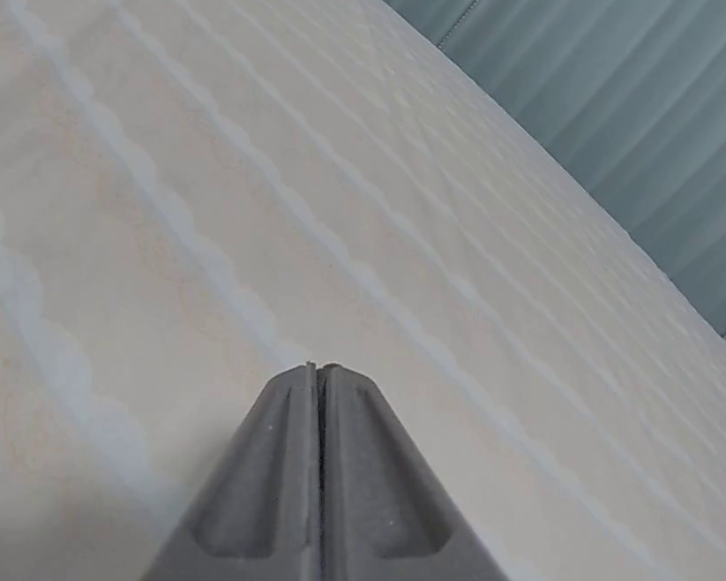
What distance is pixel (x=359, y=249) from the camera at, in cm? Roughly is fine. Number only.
27

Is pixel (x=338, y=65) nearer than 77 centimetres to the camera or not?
Yes

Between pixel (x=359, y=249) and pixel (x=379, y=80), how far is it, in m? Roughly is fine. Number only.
0.31

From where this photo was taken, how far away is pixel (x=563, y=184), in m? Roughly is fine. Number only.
0.82

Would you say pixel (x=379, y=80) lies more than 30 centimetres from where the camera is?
Yes

